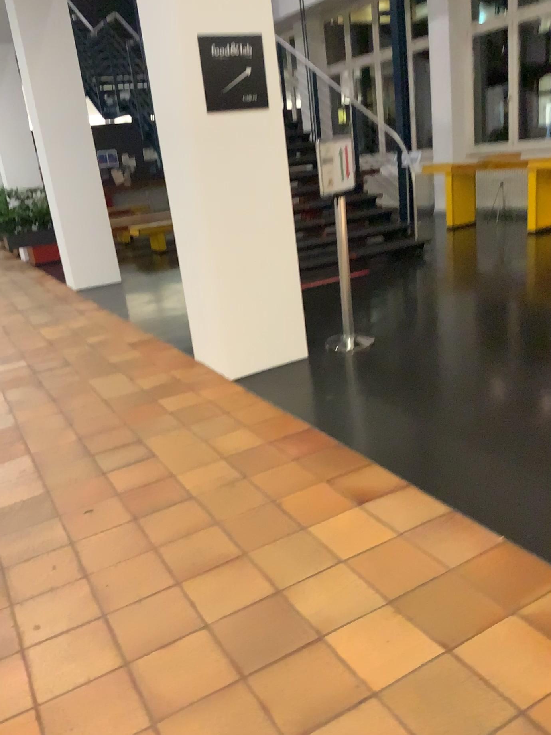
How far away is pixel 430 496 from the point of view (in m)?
2.47

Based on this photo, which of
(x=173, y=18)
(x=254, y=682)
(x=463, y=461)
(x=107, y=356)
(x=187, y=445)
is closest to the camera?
(x=254, y=682)

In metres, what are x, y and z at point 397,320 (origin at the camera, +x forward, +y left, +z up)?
(4.31, -0.83, 0.32)

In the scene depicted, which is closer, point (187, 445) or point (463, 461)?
point (463, 461)

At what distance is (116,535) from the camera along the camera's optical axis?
2460 millimetres

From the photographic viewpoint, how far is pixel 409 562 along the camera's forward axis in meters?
2.11

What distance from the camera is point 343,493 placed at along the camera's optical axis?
2.57 metres

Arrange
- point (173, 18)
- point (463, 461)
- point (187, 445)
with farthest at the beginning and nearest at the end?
point (173, 18)
point (187, 445)
point (463, 461)

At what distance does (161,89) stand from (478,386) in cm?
246

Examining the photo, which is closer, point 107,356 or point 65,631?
point 65,631

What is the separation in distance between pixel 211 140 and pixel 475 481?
234 centimetres

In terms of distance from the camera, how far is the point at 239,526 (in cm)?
244

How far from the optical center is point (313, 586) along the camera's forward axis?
6.75 feet

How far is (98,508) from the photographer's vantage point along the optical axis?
2673mm

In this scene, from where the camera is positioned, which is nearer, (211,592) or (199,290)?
(211,592)

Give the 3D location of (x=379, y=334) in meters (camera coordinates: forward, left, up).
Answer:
(4.10, -0.67, 0.21)

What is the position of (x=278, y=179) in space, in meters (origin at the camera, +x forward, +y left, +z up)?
(3.81, -0.01, 1.14)

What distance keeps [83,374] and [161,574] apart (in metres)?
2.48

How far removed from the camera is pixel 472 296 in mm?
4623

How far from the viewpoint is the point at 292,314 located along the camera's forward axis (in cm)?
415

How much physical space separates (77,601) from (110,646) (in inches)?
11.3

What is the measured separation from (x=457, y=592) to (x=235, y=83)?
292 centimetres

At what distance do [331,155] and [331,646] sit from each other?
9.85ft
